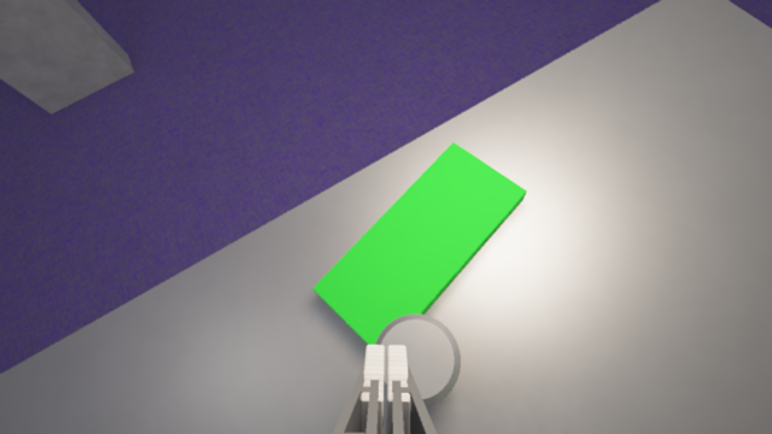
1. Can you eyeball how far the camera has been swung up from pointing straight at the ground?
25 degrees
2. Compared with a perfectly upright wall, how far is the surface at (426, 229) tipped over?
90 degrees
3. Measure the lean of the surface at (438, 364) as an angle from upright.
90 degrees
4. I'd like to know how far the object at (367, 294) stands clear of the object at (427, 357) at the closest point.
5 millimeters
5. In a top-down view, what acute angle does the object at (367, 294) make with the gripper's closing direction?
48 degrees
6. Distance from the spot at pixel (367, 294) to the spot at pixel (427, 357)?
140 millimeters
